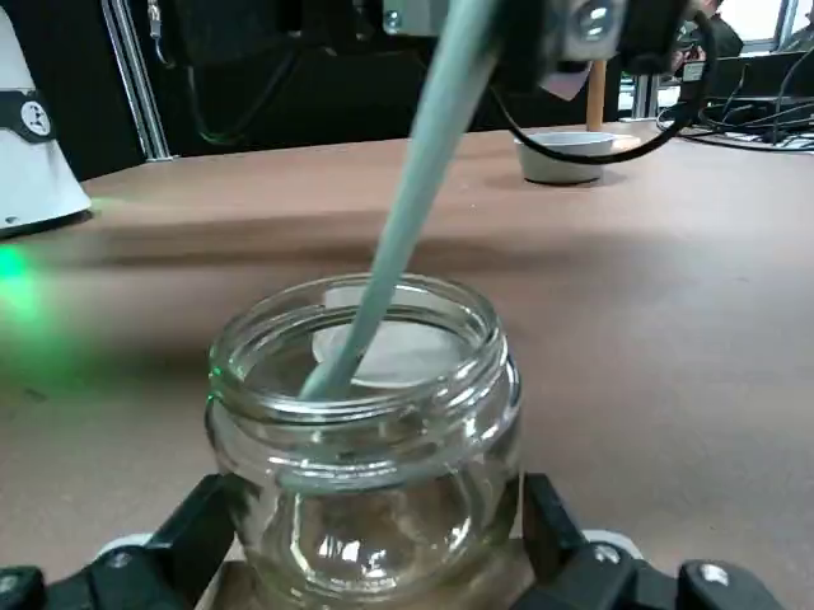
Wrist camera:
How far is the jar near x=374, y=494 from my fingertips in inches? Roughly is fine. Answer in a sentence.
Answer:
I'd put it at 2 inches.
